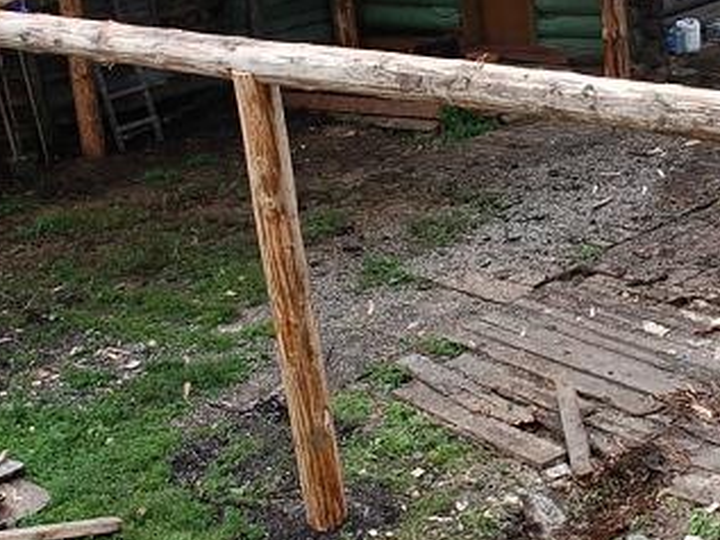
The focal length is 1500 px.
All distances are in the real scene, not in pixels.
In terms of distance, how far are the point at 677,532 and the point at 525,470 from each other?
1.04 metres

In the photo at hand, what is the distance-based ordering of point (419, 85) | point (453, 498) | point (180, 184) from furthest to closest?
point (180, 184)
point (453, 498)
point (419, 85)

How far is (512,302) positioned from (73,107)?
6.68 meters

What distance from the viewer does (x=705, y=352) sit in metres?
8.81

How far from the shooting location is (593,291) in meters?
9.98

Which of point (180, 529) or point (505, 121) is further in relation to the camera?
point (505, 121)

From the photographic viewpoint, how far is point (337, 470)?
759cm

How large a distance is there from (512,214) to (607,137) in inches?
82.5

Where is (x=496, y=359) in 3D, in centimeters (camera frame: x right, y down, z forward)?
(83, 55, 909)

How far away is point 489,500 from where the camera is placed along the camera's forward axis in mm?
7620

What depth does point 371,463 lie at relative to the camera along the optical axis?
8142 mm

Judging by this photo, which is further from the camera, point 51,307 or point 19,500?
point 51,307

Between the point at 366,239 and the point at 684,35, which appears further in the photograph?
the point at 684,35

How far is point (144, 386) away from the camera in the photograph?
9.46 meters

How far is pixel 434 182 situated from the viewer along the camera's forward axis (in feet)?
41.5

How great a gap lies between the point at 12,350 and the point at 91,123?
4.74 meters

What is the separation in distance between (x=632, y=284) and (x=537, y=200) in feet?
6.62

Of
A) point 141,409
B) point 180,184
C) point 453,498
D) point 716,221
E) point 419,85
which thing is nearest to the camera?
point 419,85

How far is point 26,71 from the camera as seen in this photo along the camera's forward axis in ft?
48.2

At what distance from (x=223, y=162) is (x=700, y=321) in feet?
19.9

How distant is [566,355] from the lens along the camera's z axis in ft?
29.5

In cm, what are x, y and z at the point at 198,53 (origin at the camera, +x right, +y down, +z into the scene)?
(-77, -105, 732)

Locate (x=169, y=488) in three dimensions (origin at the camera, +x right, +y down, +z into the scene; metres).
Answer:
(-1.00, 1.17, 8.19)
